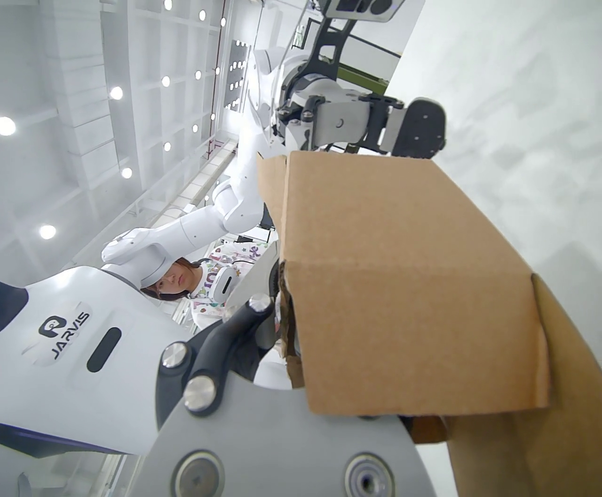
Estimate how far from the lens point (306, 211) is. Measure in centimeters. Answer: about 8.7cm
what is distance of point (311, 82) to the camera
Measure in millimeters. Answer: about 226mm
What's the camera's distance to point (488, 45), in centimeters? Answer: about 23.3cm
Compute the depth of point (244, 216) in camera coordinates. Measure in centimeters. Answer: about 51.4cm
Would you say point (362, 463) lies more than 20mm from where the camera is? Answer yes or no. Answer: yes
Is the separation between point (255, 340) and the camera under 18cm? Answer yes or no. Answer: yes
